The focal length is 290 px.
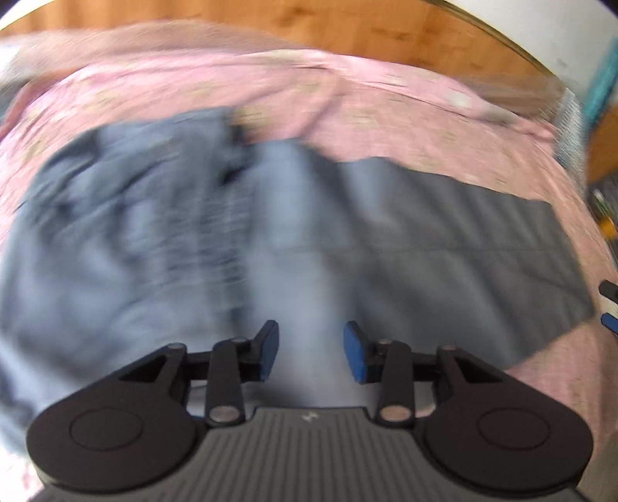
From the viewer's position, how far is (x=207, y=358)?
0.09 m

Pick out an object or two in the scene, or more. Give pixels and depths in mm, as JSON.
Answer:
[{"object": "pink bedspread", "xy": [386, 104], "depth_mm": 446}, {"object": "grey garment", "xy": [240, 239], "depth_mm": 236}]

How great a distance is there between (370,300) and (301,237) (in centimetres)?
8.2

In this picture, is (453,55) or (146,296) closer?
(146,296)

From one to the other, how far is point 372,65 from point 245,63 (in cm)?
24.4

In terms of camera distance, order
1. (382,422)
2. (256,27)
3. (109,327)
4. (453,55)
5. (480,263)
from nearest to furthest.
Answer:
(382,422) → (109,327) → (480,263) → (256,27) → (453,55)

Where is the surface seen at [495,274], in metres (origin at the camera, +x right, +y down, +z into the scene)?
(0.216, 0.013, 0.295)

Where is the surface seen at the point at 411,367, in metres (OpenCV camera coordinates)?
(0.030, 0.032, 0.081)

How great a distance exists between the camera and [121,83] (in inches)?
13.04

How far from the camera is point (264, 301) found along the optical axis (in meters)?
0.22

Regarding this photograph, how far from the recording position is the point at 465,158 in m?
0.42

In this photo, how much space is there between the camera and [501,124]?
0.55 m

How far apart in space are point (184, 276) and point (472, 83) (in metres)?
0.72

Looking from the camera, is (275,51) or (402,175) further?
(275,51)

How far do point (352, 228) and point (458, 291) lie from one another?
5.11 inches

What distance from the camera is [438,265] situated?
280 mm

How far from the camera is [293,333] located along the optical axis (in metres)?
0.21

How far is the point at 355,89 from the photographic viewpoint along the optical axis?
45.2cm
